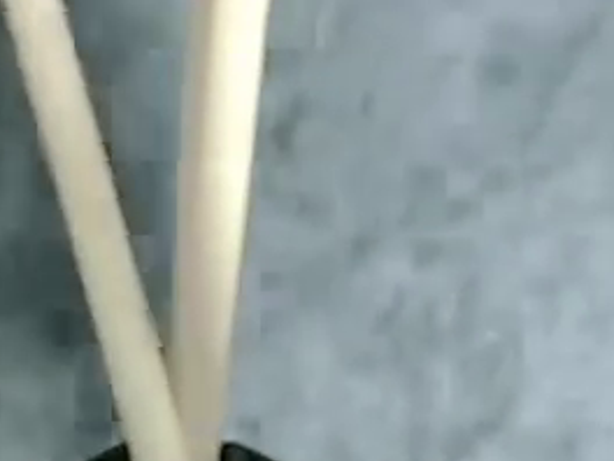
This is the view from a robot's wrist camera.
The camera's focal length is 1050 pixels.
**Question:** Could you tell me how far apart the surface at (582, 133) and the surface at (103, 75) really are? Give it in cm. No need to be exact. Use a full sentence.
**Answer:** Between the surface at (582, 133) and the surface at (103, 75), the distance is 6 centimeters.

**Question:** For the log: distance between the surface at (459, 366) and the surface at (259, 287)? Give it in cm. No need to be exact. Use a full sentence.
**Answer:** The distance from the surface at (459, 366) to the surface at (259, 287) is 3 centimeters.

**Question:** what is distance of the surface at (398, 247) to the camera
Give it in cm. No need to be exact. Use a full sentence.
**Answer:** The surface at (398, 247) lies at roughly 14 centimeters from the camera.

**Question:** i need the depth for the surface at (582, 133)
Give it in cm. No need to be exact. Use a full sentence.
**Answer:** The surface at (582, 133) lies at roughly 14 centimeters from the camera.

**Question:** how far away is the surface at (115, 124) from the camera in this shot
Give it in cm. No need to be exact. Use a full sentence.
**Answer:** The camera sees the surface at (115, 124) at a depth of 14 centimeters.

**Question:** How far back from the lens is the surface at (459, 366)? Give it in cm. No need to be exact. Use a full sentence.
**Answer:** The surface at (459, 366) is at a depth of 14 centimeters.

